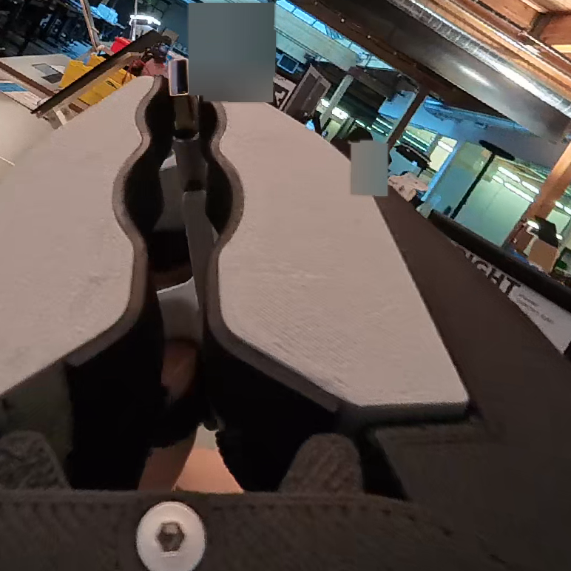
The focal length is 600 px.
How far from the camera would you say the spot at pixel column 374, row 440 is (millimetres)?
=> Maybe 70 millimetres.
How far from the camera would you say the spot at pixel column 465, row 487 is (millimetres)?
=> Maybe 68 millimetres.
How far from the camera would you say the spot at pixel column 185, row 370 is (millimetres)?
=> Maybe 187 millimetres.
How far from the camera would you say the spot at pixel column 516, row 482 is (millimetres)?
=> Maybe 69 millimetres.
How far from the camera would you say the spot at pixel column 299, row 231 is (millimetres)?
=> Maybe 88 millimetres.
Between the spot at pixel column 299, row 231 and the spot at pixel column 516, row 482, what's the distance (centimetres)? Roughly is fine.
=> They're about 4 centimetres apart.
